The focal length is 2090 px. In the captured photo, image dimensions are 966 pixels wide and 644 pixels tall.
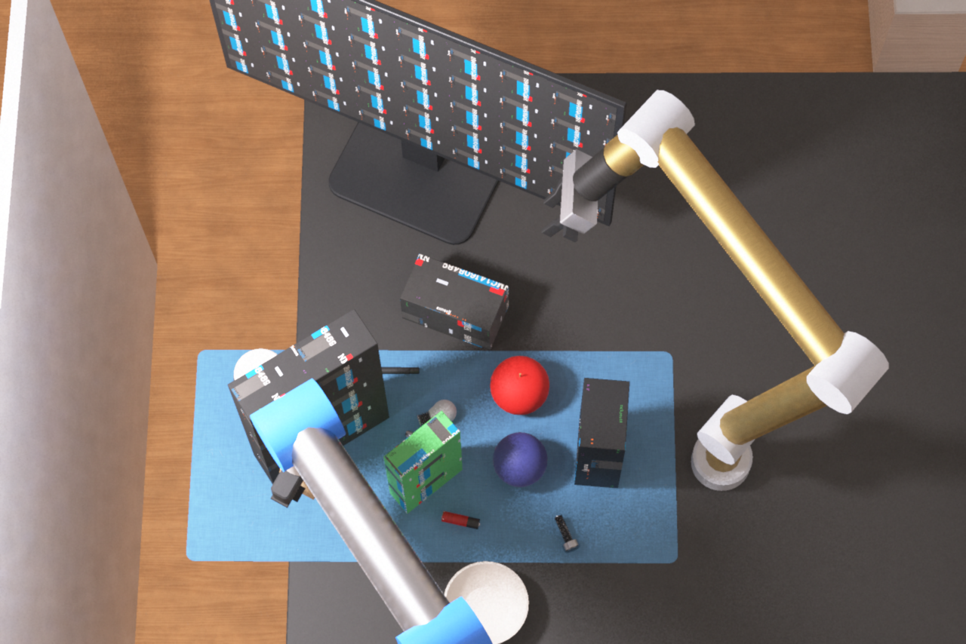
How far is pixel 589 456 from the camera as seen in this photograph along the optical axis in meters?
2.666

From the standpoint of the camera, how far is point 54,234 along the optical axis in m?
2.863

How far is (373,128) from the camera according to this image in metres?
2.881

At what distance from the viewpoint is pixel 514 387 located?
2.766 metres

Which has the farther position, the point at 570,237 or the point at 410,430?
the point at 410,430

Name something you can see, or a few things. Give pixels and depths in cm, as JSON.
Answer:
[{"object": "battery", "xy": [460, 519], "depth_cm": 276.2}]

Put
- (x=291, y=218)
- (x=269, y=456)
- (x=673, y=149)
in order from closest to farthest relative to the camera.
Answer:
(x=673, y=149)
(x=269, y=456)
(x=291, y=218)

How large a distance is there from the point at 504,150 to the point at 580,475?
44.1 cm

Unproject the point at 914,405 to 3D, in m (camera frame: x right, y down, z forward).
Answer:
(0.585, 0.113, 2.829)

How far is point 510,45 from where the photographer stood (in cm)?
387.8

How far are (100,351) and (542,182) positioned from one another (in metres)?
0.811

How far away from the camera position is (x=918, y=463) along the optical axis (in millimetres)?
2800

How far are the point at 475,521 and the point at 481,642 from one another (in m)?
0.590

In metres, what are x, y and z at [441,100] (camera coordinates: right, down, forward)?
(-0.053, -0.287, 2.699)

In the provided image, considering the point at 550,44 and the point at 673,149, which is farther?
the point at 550,44

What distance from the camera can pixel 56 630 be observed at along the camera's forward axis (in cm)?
287.1

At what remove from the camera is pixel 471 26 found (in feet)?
12.773

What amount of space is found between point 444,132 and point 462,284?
0.206m
